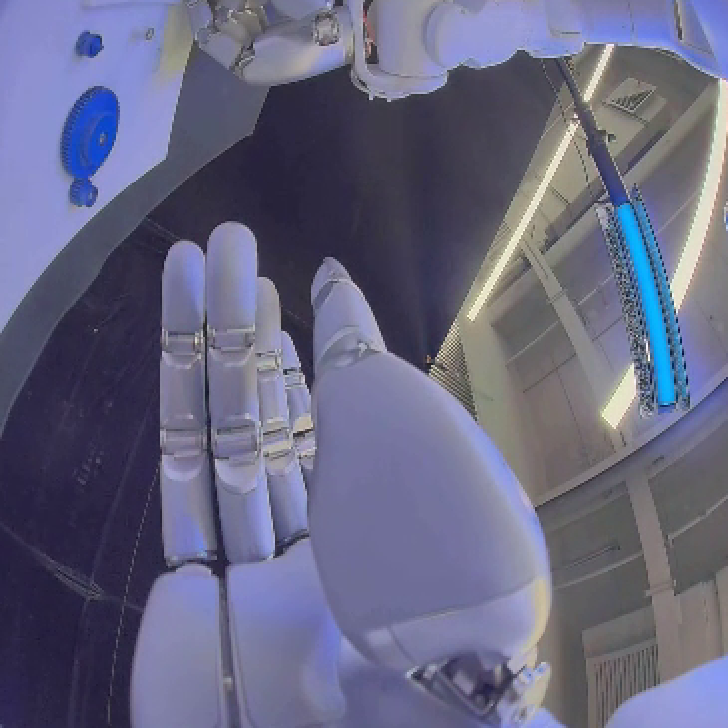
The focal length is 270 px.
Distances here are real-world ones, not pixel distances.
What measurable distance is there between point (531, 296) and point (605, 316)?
36.37 inches

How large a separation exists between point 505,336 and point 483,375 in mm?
954

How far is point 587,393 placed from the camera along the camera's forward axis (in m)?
2.10

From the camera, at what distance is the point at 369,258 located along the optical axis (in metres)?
1.07

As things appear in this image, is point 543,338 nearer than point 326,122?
No

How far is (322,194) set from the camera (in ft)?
2.92

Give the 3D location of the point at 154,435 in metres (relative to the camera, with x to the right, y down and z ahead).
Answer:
(-0.553, 0.149, 0.576)

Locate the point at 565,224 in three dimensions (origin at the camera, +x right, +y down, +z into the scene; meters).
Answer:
(2.529, -1.426, 2.669)

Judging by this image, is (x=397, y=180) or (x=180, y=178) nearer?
(x=180, y=178)

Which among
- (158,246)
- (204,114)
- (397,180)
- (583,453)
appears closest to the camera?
(204,114)

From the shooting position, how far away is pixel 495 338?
3.13 m

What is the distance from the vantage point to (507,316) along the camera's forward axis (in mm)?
3118

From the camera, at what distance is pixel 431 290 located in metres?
1.24

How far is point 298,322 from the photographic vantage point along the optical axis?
1.07 meters

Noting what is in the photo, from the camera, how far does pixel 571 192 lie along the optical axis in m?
2.52

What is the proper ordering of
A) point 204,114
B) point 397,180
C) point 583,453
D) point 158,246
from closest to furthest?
point 204,114 < point 158,246 < point 397,180 < point 583,453

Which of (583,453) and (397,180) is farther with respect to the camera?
(583,453)

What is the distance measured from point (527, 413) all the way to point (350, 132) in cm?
292.6

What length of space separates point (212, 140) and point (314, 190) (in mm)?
528

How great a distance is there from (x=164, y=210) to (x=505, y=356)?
337.6 centimetres

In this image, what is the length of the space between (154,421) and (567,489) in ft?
6.91

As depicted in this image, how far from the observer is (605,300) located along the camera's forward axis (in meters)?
2.09

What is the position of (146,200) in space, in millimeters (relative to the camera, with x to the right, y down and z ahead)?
(-290, -177, 267)
